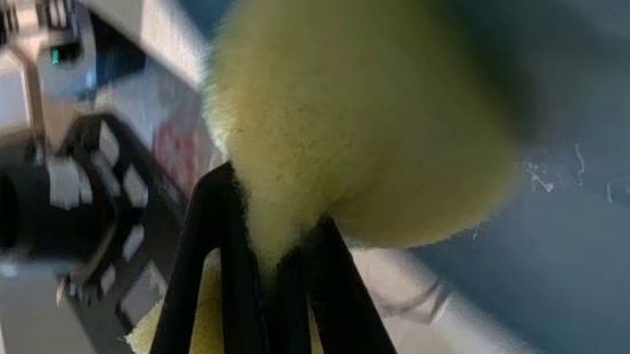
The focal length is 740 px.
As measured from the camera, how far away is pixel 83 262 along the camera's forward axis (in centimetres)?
55.2

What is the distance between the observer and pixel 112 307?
0.564 m

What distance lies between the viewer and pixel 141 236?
1.794 ft

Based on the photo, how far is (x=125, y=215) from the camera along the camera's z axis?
0.546 m

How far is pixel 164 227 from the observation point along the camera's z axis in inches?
21.00

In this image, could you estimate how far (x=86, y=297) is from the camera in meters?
0.574

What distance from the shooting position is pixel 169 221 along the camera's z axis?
53.2cm

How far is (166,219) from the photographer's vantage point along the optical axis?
0.534 metres

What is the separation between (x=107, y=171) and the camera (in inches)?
21.88
